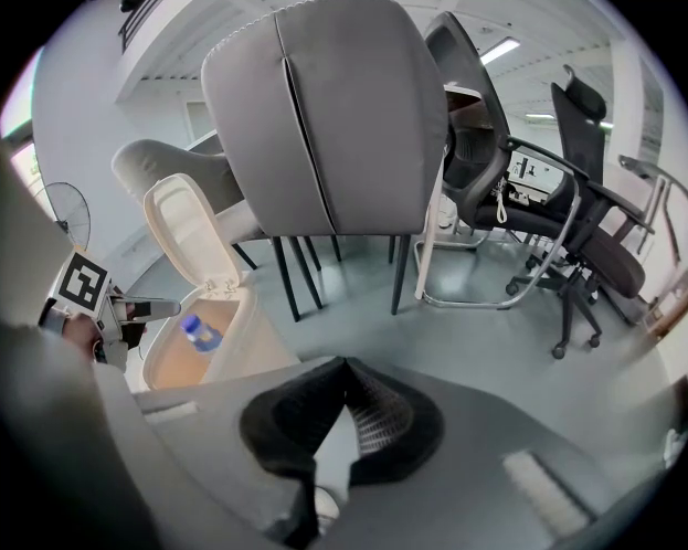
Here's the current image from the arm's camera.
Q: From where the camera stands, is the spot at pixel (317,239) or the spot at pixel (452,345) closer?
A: the spot at pixel (452,345)
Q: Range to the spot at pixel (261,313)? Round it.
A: 30 centimetres
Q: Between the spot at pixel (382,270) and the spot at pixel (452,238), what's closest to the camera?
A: the spot at pixel (382,270)
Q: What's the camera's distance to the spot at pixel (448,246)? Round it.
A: 98 centimetres
